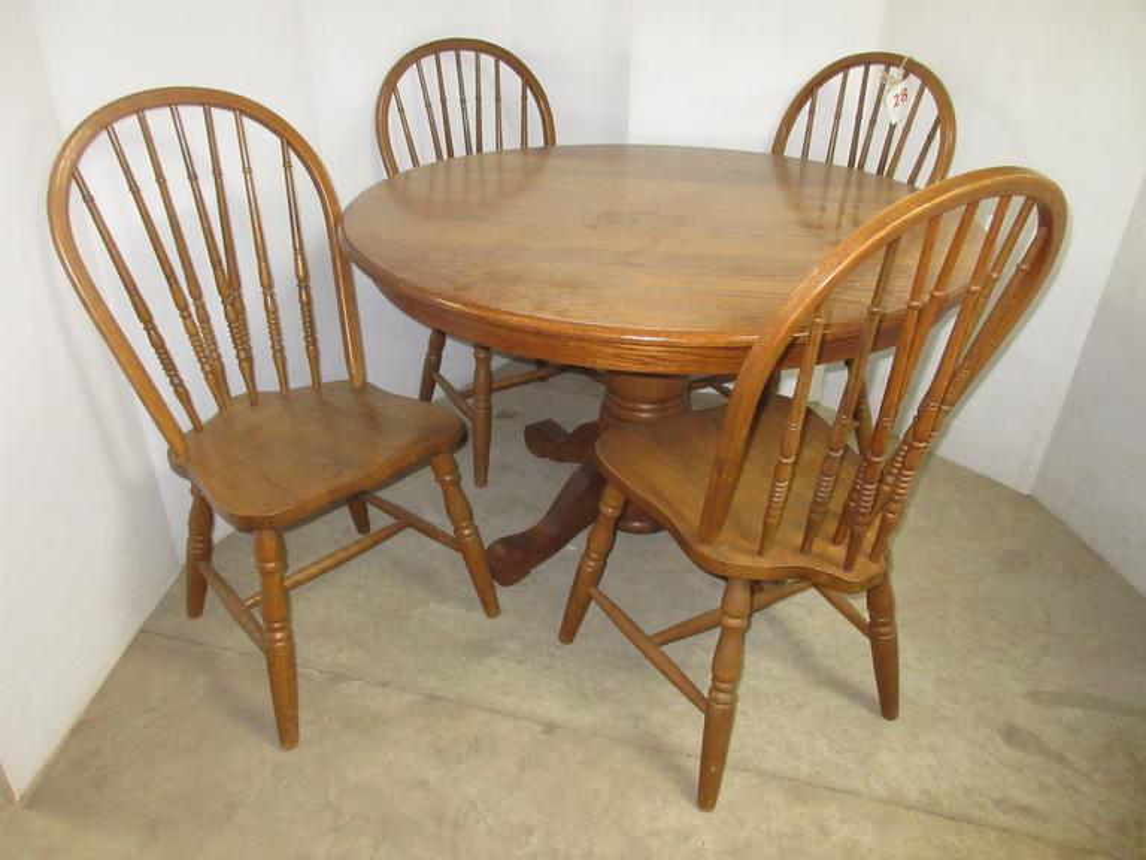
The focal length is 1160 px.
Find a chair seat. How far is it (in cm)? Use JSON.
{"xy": [311, 451], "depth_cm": 185.9}
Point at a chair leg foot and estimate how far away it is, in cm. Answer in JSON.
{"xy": [724, 690], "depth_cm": 168.8}
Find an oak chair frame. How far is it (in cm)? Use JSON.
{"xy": [249, 396], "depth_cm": 199.0}
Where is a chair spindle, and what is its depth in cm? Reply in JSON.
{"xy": [233, 269], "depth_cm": 192.5}
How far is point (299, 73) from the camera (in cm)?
225.6
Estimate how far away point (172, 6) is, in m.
1.949
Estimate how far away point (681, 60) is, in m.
2.474
